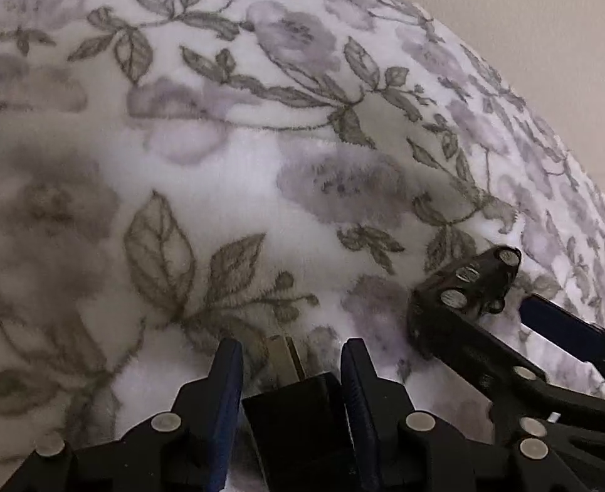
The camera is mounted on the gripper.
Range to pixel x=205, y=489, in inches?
2.4

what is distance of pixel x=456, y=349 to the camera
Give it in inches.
5.0

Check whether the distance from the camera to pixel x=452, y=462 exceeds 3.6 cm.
Yes.

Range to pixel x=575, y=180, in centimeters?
34.0

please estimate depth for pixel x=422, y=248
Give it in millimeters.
190

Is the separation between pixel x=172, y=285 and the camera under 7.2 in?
Yes.

